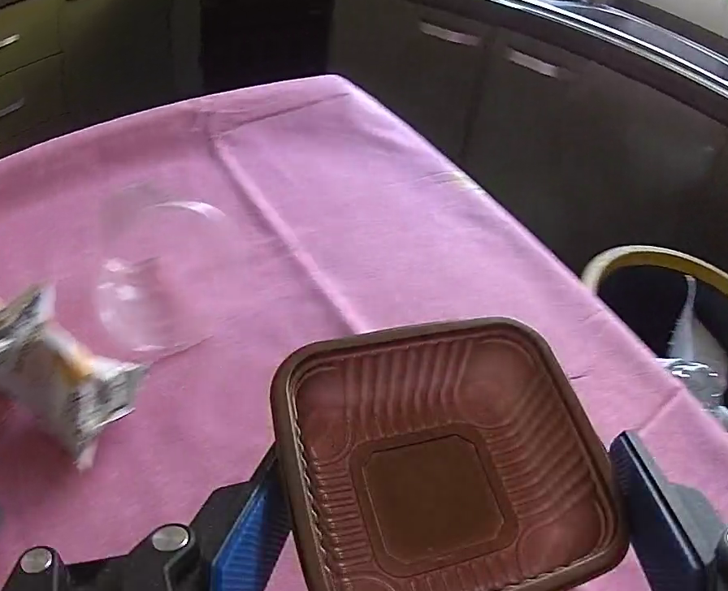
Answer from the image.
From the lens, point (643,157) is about 0.62 m away.
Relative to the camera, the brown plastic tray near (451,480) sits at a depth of 0.12 m.
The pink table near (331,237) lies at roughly 0.32 m from the camera.
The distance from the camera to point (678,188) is 0.60 m.
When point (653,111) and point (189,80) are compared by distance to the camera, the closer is point (653,111).
